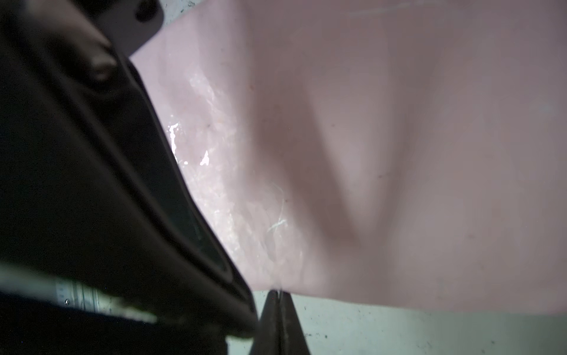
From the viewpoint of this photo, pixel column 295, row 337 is 65 mm away.
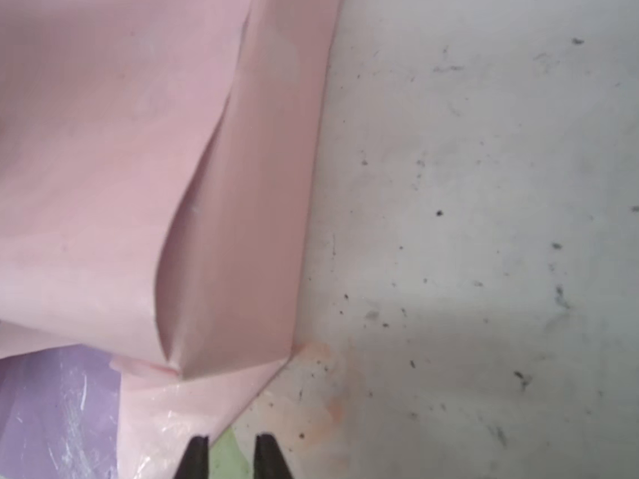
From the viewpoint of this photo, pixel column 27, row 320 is 73 mm away.
